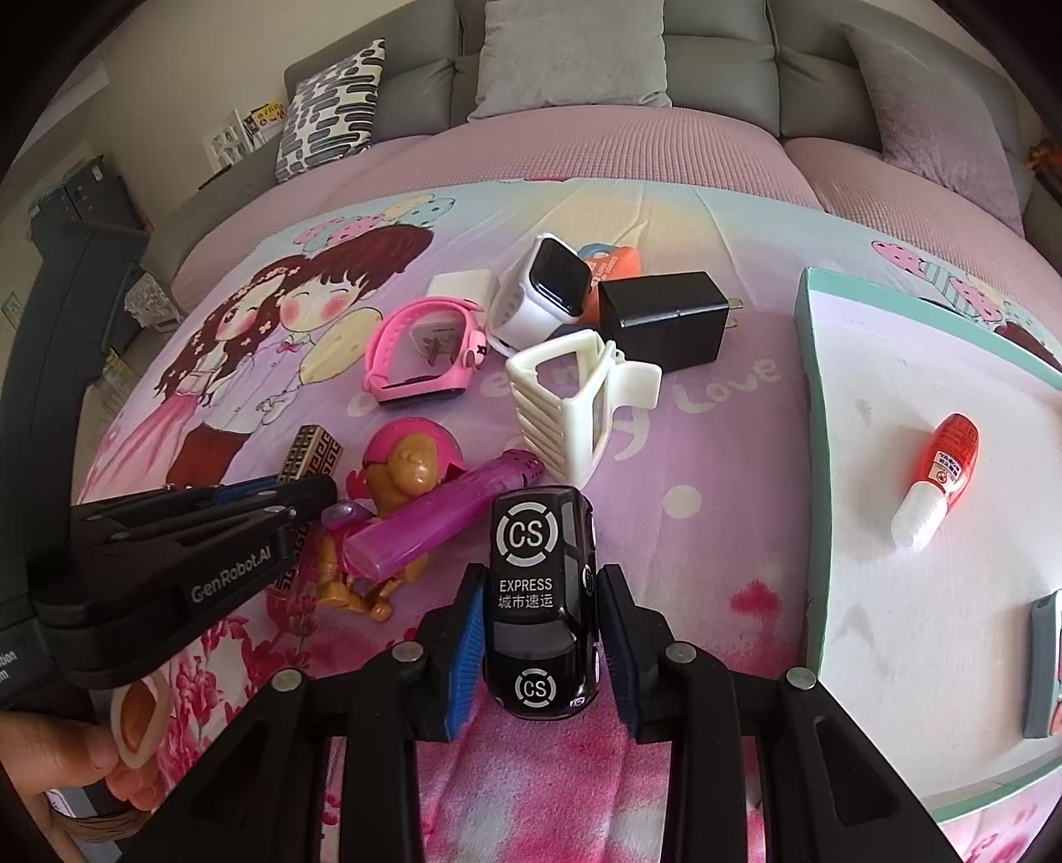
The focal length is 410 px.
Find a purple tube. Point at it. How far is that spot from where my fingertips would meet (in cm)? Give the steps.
Where the fingertips would meet: at (542, 581), depth ≈ 12.9 cm
Purple tube: at (437, 516), depth ≈ 12.1 cm
Ahead = object depth - fingertip depth = 12.1 - 12.9 = -0.8 cm
Right of the fingertips ≈ -3.2 cm
Down from the fingertips ≈ -2.2 cm
Distance = √(ahead² + right² + down²) = √((-0.8)² + (-3.2)² + (-2.2)²) = 4.0 cm
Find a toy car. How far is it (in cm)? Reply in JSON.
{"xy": [539, 603], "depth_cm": 10.1}
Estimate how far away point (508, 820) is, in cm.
9.3
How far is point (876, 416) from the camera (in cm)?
13.7
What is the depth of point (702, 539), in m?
0.13
